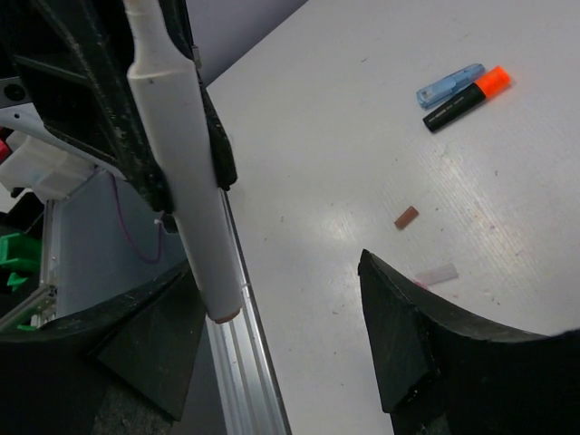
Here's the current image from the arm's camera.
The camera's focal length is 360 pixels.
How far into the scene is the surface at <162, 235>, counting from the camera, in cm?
Approximately 67.9 centimetres
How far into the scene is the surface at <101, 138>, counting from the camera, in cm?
Approximately 11.5 centimetres
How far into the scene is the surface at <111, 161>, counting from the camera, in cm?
Approximately 10.8 centimetres
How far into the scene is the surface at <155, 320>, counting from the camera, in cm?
Approximately 9.2 centimetres
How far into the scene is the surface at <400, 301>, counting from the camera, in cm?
Approximately 9.1 centimetres
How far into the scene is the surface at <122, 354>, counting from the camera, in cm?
Approximately 7.6 centimetres
